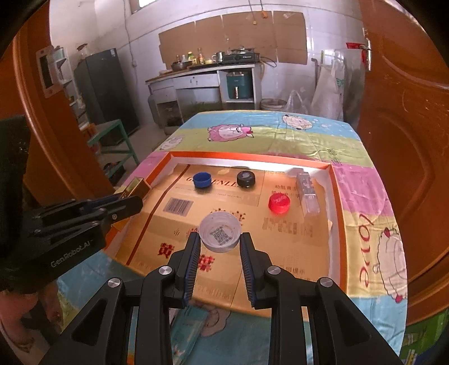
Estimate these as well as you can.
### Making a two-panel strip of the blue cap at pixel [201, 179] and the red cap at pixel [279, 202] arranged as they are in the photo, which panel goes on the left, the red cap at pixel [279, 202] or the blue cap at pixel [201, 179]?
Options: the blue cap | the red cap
the blue cap

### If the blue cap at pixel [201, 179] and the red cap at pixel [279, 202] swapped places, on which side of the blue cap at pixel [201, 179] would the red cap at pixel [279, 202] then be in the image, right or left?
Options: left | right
left

